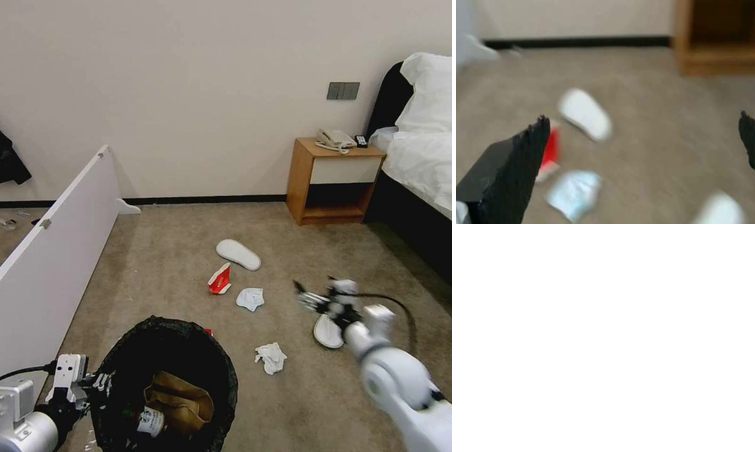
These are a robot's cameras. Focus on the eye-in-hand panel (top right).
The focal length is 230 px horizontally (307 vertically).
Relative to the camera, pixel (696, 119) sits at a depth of 0.84 metres.
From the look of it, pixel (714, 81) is 1.03 metres from the camera.
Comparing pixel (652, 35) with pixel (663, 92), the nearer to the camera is pixel (663, 92).
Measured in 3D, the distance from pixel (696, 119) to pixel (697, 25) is 0.57 metres.
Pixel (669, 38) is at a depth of 1.32 metres.
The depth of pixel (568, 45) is 1.40 metres.
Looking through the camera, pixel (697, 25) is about 1.23 metres away.
